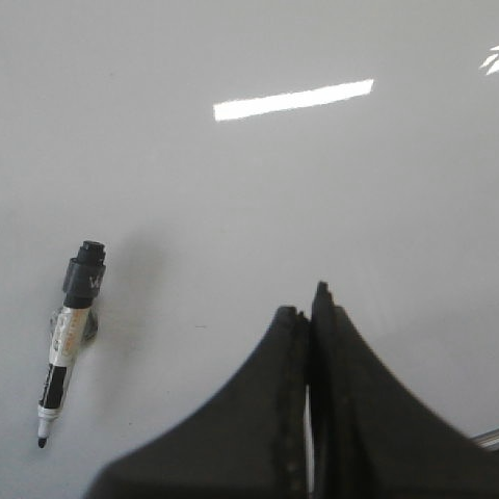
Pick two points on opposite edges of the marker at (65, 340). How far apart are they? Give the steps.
Actual size ≈ 13.9 cm
Opposite edges: (38, 443), (93, 242)
Size in the image = sqrt((93 - 38)^2 + (443 - 242)^2) = 208 px
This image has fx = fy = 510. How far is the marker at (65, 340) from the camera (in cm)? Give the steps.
Distance = focal length * actual size / size in the image = 510 * 13.9 / 208 = 34.1 cm
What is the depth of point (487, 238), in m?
0.417
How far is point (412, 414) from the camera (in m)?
0.076
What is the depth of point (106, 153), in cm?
34.4
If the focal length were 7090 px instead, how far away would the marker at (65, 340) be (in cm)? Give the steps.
Distance = focal length * actual size / size in the image = 7090 * 13.9 / 208 = 473.8 cm
